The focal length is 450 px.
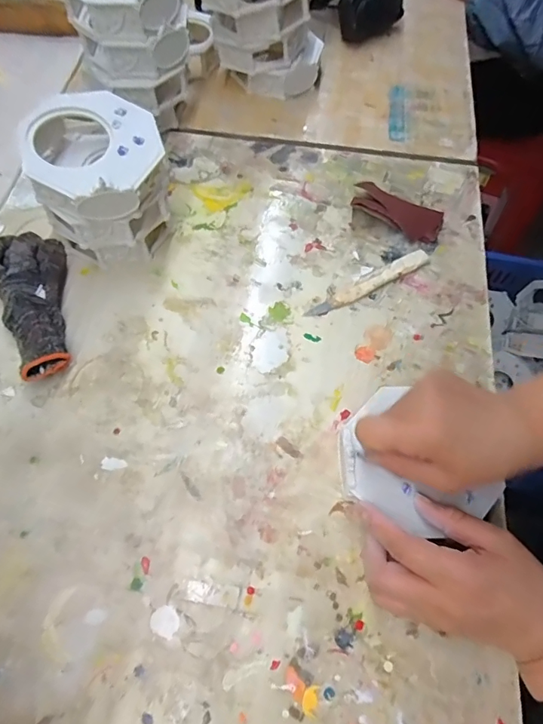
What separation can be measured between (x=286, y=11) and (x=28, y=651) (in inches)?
26.21

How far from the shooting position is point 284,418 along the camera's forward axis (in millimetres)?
390

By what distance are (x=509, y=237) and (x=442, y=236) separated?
0.804 meters

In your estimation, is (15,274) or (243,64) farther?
(243,64)

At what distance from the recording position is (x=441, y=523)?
304 millimetres

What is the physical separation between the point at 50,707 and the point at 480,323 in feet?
1.524

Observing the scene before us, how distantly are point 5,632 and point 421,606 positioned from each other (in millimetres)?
288

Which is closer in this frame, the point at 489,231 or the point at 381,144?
the point at 381,144

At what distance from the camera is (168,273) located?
462 millimetres

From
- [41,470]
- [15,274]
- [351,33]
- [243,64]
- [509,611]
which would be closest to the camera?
[509,611]

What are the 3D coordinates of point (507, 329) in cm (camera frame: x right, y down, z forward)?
(54.1, -7.4, 102.5)

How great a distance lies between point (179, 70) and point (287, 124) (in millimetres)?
142

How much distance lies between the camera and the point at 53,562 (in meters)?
0.336

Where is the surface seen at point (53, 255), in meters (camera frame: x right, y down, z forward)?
(-0.224, -0.110, 0.459)

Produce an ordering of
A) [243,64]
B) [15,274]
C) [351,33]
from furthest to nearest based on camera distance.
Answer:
1. [351,33]
2. [243,64]
3. [15,274]

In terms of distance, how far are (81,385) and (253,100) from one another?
0.434 metres

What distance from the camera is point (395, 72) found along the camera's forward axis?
2.060ft

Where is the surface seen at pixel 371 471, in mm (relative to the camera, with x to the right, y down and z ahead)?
(74, 82, 332)

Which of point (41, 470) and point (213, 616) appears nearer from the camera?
point (213, 616)

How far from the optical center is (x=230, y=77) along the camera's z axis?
1.989ft

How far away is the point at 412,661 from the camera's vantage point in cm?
30.8

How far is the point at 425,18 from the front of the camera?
0.688m

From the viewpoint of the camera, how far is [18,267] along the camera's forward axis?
430 millimetres
